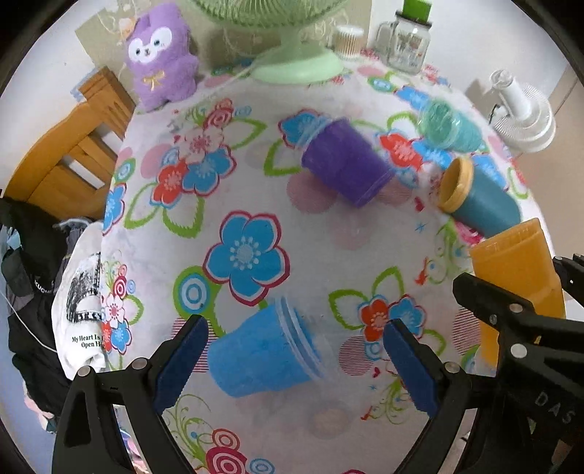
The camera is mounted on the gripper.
A straight line from the flowered tablecloth at 237,190 to the turquoise cup at 448,126 would be 268 mm long.
For the blue cup at 262,354 versus the turquoise cup at 448,126, the deeper object is the turquoise cup.
From where the picture was taken, the spot at 261,271 is about 211 mm away.
